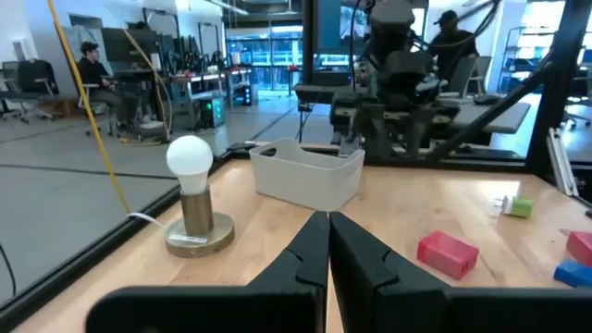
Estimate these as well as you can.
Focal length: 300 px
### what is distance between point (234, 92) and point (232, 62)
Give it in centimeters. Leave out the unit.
49.0

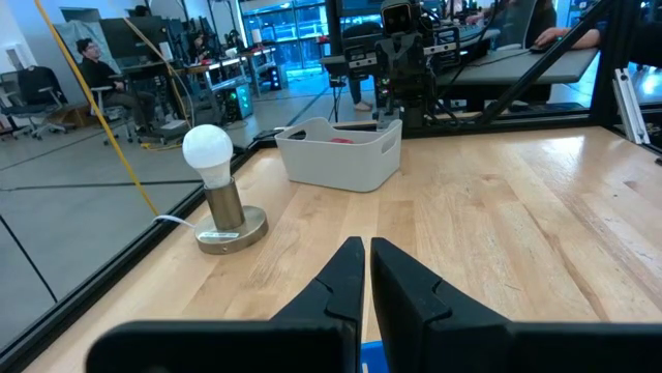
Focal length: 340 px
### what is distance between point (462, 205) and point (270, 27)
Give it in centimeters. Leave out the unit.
476.4

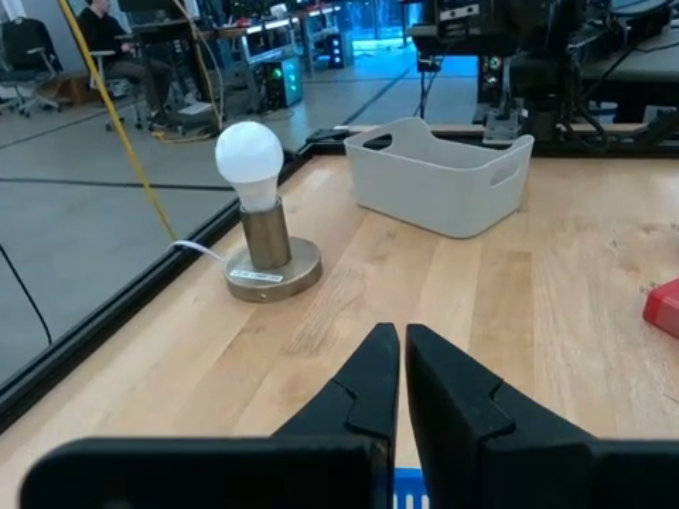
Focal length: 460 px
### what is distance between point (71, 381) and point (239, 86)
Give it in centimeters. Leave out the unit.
438.9

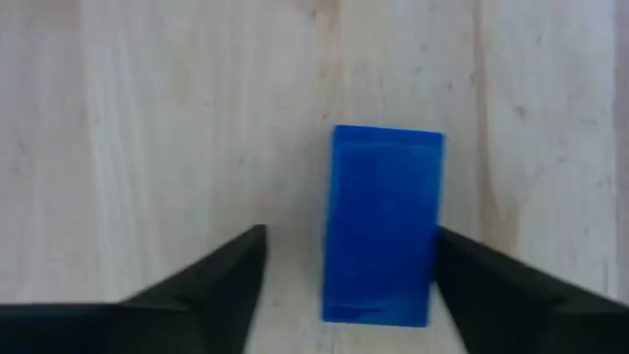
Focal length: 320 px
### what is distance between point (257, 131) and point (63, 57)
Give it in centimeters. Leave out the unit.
7.0

